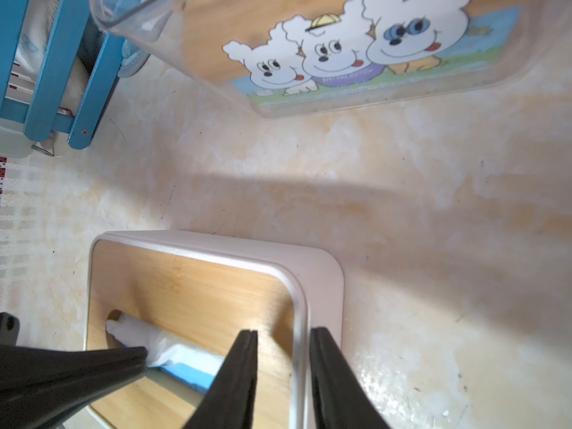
Work out how far the tissue paper at (143, 334) is from the bamboo lid at (194, 294). Answer in centimeters.
5.1 cm
Depth to the tissue paper at (143, 334), please. Answer in centimeters.
14.2 cm
how far the spot at pixel (54, 141) from the spot at pixel (512, 57)
Answer in centimeters.
53.4 cm
Is the bamboo lid at (194, 294) out past 20 cm from the camera?
no
From where the camera is, is the spot at pixel (21, 404) the more distant one compared to the spot at pixel (507, 383)?
no
What's the distance to the spot at pixel (435, 47) from the camera position (centimeters)?
9.8 cm
